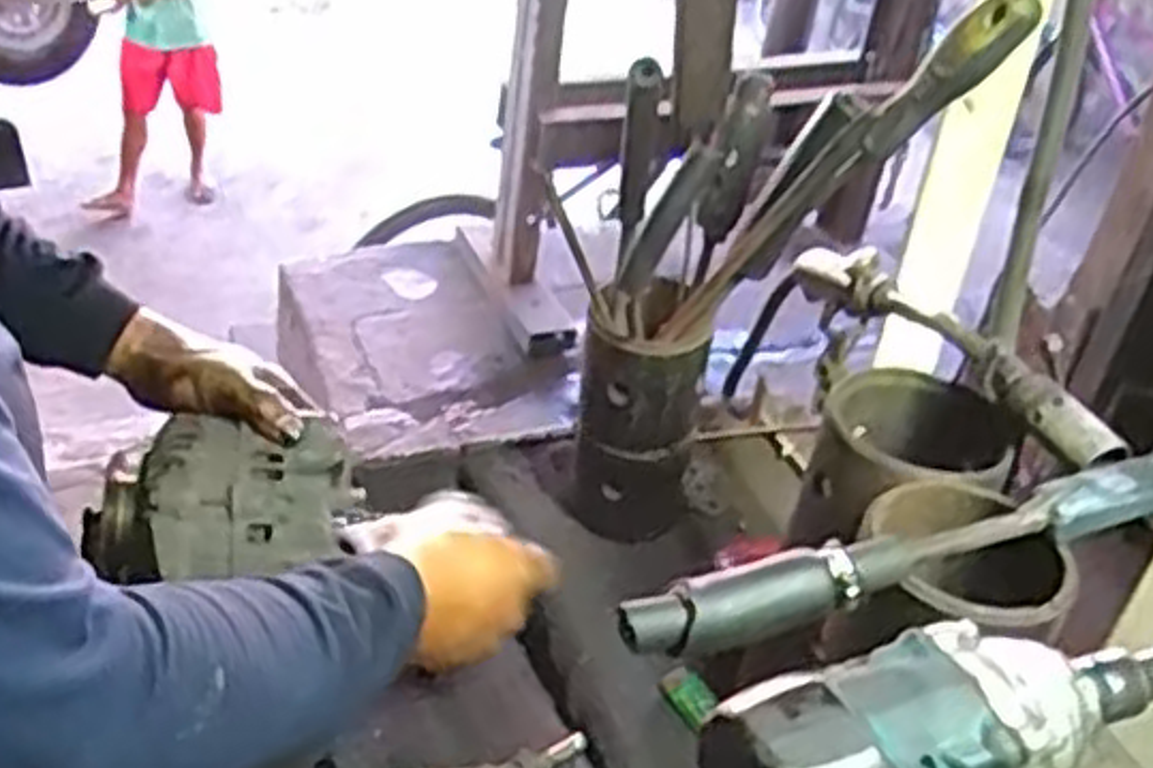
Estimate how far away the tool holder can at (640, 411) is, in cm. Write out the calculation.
Edge pixels: (659, 278), (617, 542)
Actual size ~ 17.9 cm
Size in pixels = sqrt((659 - 617)**2 + (542 - 278)**2) = 267 px
Focal length ~ 1230 px
Depth = focal length * actual size / size in pixels = 1230 * 17.9 / 267 = 82.5 cm
